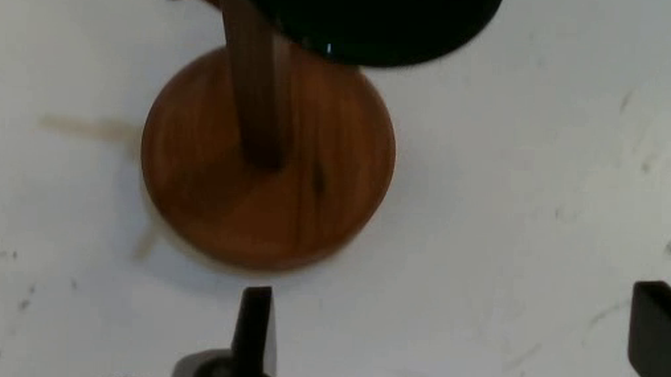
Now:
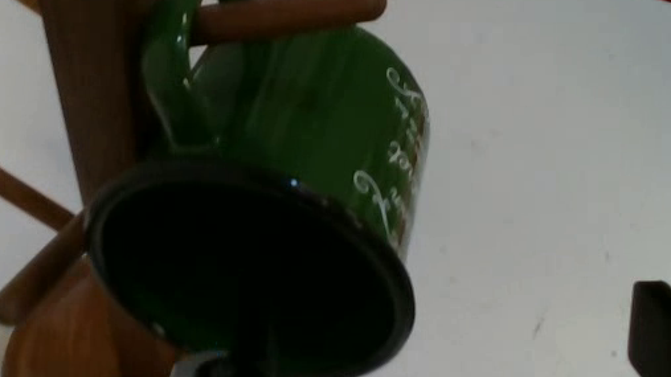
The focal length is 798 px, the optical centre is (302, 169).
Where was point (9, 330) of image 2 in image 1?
[141, 125]
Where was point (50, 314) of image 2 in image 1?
[175, 108]
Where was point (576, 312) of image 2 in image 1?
[663, 83]
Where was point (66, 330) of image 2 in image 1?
[191, 120]
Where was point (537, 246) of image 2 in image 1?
[624, 27]
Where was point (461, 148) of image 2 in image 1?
out of view
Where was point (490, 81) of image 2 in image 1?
out of view
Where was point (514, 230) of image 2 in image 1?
[600, 15]
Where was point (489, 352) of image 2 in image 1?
[578, 122]
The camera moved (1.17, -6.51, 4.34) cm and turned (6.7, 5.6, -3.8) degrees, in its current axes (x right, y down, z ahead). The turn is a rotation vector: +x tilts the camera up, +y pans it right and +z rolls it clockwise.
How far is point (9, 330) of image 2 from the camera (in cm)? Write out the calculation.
Match in image 1: (141, 125)
Lens distortion: small
Without the rotation = (141, 125) rotated by (-6.7, -5.6, 3.8) degrees = (58, 205)
Shift in y = 205 - 330 = -125 px
Pixels from centre = 205 - 169 = 36 px
Depth = (focal length * move down - pixels from centre * move ahead) / shift = (798 * (-6.51) - 36 * 4.34) / (-125) = (-5194.98 - 156.24) / (-125) = -5351.22 / (-125) = 42.8 cm
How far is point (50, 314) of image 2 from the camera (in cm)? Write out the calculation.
Match in image 1: (175, 108)
Lens distortion: small
Without the rotation = (175, 108) rotated by (-6.7, -5.6, 3.8) degrees = (95, 190)
Shift in y = 190 - 314 = -124 px
Pixels from centre = 190 - 169 = 21 px
Depth = (focal length * move down - pixels from centre * move ahead) / shift = (798 * (-6.51) - 21 * 4.34) / (-124) = (-5194.98 - 91.14) / (-124) = -5286.12 / (-124) = 42.6 cm
